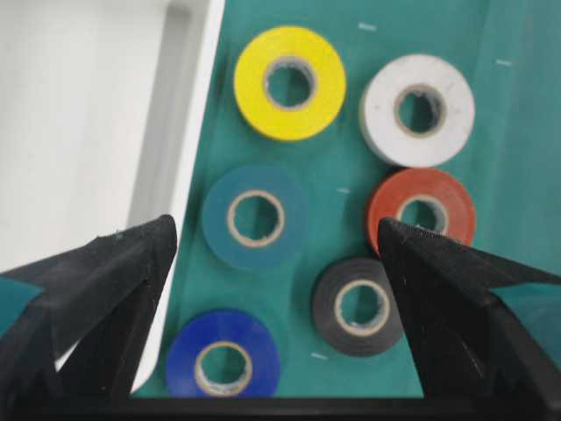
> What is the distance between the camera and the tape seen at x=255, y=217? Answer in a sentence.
The tape seen at x=255, y=217 appears at a camera distance of 39.2 cm.
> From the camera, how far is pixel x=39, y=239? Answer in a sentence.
The camera is separated from pixel x=39, y=239 by 38.6 cm.
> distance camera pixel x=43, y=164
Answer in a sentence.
The distance between the lens and pixel x=43, y=164 is 38.6 cm.
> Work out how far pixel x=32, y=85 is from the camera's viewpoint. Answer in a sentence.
Pixel x=32, y=85 sits 38.4 cm from the camera.
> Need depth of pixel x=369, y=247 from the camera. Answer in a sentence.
The camera depth at pixel x=369, y=247 is 39.8 cm.
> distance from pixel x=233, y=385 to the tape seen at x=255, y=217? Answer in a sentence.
The vector from pixel x=233, y=385 to the tape seen at x=255, y=217 has a length of 11.6 cm.
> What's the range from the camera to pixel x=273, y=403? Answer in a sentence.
The photo places pixel x=273, y=403 at a depth of 7.0 cm.
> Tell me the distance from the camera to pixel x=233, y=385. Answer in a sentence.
The depth of pixel x=233, y=385 is 38.3 cm.
